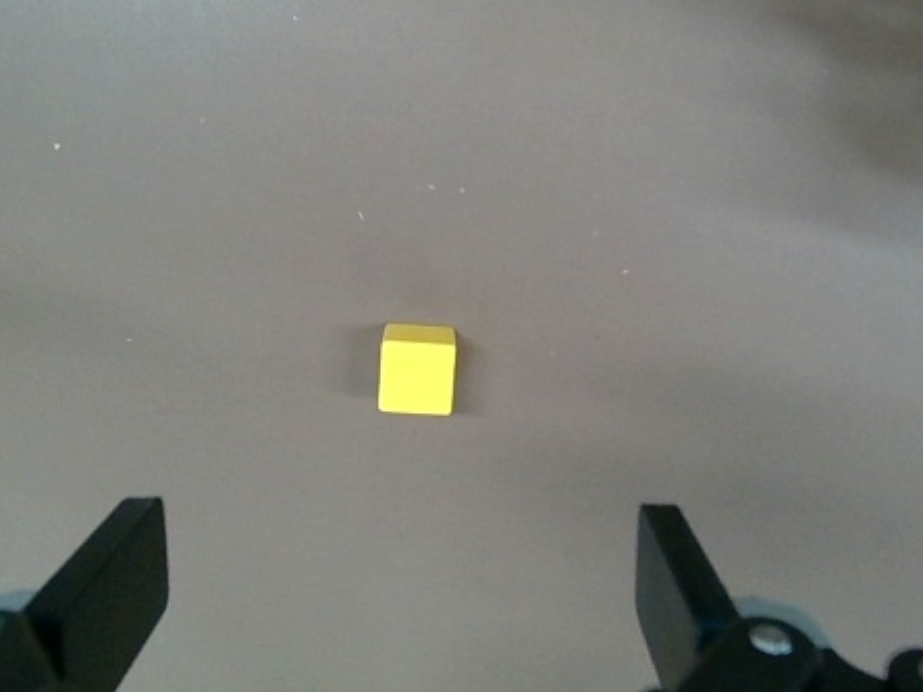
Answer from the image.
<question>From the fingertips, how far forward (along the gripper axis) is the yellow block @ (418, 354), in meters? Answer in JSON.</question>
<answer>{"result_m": 0.369}</answer>
